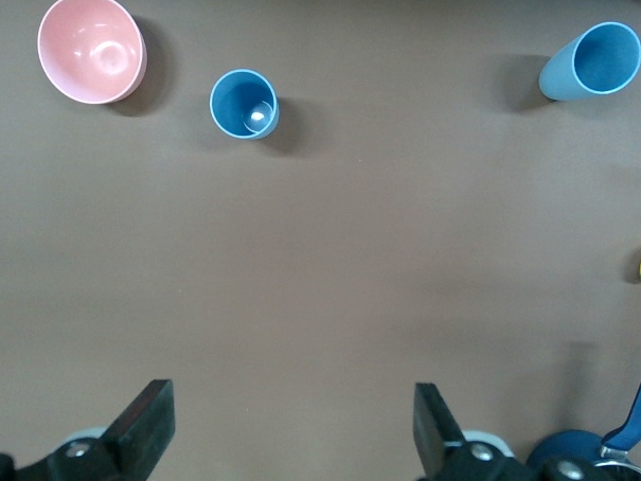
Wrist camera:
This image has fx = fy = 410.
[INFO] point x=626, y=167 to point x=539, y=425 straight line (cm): 42.1
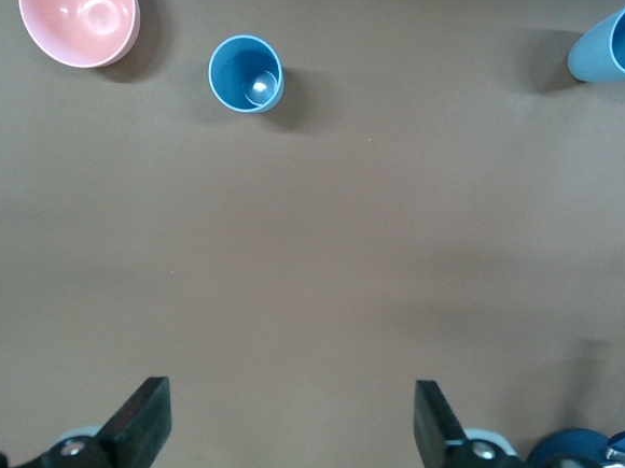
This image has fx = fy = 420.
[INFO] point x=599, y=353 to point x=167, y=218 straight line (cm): 66.6
